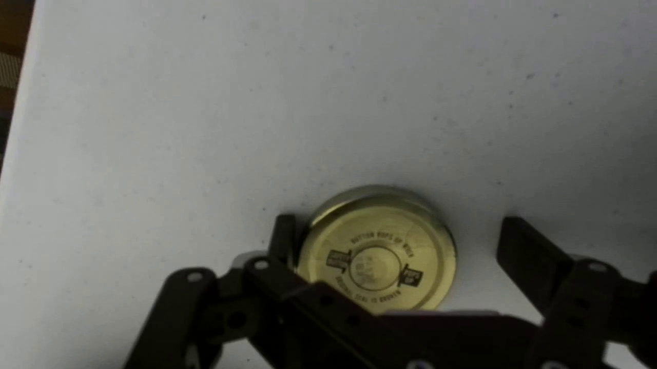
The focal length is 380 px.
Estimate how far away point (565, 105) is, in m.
0.145
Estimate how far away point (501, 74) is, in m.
0.141
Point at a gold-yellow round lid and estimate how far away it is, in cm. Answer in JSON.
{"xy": [377, 250], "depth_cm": 15.7}
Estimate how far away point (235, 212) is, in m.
0.162
